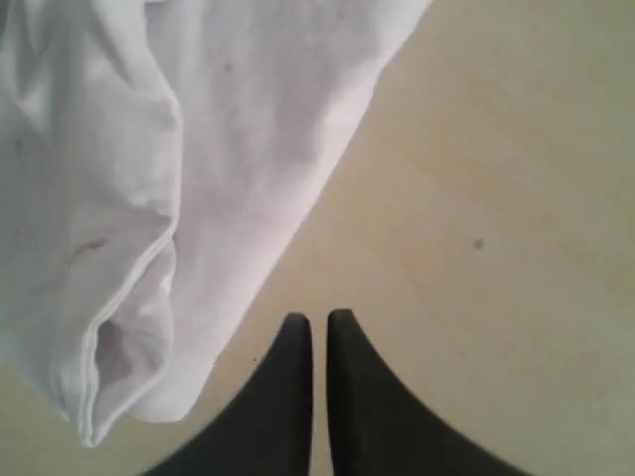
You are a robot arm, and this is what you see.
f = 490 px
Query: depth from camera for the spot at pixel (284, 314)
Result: Approximately 24.2 cm
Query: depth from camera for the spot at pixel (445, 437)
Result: Approximately 6.6 cm
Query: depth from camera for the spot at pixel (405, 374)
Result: Approximately 24.1 cm
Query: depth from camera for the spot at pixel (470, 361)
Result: Approximately 23.6 cm
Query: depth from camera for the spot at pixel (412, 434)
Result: Approximately 6.7 cm
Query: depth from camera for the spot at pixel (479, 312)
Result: Approximately 23.1 cm
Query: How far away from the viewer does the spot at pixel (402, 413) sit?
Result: Approximately 7.3 cm
